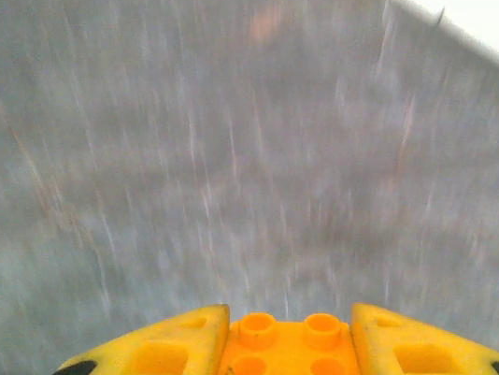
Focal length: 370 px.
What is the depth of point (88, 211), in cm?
19.5
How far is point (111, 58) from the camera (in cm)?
19.5
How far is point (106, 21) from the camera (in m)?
0.20
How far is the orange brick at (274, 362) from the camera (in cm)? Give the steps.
Actual size ≈ 2.9 cm
Edges: (220, 362), (357, 362)
Size in pixels = 357 - 220 = 137 px
Depth = focal length * actual size / size in pixels = 370 * 2.9 / 137 = 7.8 cm
